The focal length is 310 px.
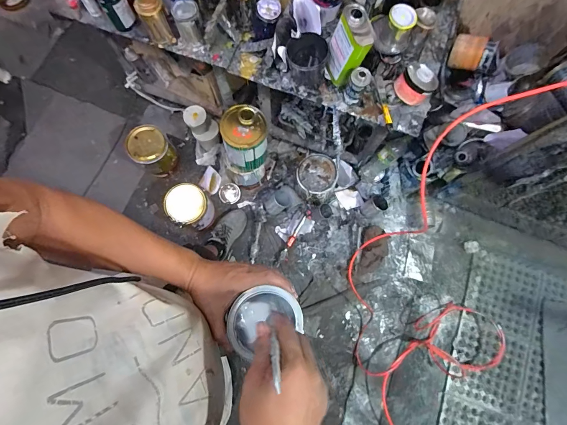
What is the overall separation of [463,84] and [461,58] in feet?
0.31

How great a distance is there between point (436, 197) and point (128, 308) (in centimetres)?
134.9

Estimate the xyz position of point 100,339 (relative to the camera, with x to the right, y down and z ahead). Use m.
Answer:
(-0.162, 0.113, 0.273)

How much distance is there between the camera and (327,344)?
1.25m

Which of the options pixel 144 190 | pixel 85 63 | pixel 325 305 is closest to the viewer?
pixel 325 305

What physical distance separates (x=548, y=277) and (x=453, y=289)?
404mm

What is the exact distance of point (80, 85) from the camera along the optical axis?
154.4 centimetres

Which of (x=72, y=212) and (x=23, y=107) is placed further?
(x=23, y=107)

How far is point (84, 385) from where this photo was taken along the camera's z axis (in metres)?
0.24

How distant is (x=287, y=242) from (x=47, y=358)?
109.7cm

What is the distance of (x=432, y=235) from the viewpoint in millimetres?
1356

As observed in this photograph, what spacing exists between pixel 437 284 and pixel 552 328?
20.14 inches

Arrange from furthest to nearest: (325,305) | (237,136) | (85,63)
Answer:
(85,63) > (325,305) > (237,136)

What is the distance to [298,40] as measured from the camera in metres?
0.89

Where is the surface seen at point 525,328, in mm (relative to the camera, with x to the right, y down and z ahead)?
(984, 469, 1248)

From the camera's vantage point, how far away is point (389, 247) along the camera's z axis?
1361 millimetres

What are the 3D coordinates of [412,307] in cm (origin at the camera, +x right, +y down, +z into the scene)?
(54.6, 40.2, 130.0)

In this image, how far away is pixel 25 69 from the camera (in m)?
1.55

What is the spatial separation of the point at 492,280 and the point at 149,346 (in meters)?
1.43

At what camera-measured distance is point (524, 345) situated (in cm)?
123.6

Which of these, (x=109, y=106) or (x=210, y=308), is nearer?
(x=210, y=308)

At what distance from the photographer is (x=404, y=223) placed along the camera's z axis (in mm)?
1376
